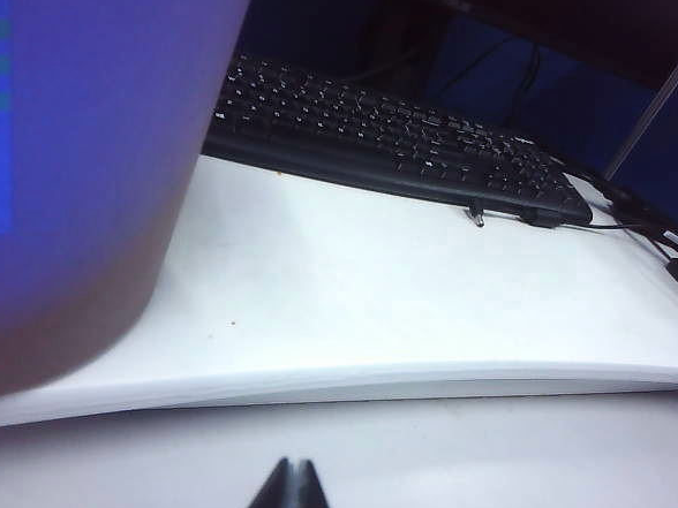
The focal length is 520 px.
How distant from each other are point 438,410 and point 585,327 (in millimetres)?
124

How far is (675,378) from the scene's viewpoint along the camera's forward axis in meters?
0.38

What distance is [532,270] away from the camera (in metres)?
0.40

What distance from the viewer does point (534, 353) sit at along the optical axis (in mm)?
310

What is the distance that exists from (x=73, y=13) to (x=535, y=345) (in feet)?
0.96

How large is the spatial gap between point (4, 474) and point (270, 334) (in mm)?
112

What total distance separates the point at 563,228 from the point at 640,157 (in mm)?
461

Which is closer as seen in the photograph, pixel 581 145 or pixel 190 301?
pixel 190 301

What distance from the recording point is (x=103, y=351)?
0.20 m

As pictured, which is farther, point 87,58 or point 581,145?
point 581,145

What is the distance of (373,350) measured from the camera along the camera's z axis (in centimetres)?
25.8

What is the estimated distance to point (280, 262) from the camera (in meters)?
0.29

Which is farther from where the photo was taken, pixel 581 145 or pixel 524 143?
pixel 581 145

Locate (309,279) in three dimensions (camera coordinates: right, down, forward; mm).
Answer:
(-16, 14, 283)

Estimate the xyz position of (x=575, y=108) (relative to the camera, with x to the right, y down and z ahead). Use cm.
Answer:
(34.5, -21.2, 76.2)

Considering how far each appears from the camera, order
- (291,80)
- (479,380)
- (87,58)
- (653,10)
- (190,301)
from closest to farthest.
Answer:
(87,58) → (190,301) → (479,380) → (291,80) → (653,10)

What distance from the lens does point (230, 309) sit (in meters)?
0.24

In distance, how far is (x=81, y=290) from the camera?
0.16m

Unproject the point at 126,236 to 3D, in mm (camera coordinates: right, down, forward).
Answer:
(-66, -5, 164)

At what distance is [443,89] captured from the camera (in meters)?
0.66

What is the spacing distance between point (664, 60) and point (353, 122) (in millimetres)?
407

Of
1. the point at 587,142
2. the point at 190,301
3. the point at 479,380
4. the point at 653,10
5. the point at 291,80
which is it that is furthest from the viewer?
the point at 587,142

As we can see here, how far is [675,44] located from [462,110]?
244 mm
